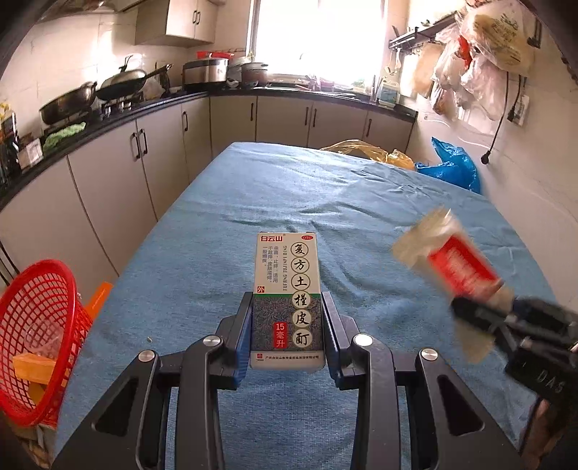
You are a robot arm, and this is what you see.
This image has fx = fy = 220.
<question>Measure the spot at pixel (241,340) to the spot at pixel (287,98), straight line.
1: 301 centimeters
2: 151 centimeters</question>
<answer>2</answer>
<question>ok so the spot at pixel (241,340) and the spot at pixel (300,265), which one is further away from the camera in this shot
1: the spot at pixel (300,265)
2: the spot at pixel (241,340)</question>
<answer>1</answer>
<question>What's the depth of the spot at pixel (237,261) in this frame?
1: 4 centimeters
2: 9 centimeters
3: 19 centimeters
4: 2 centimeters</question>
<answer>3</answer>
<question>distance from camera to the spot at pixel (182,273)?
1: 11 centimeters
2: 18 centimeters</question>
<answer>2</answer>
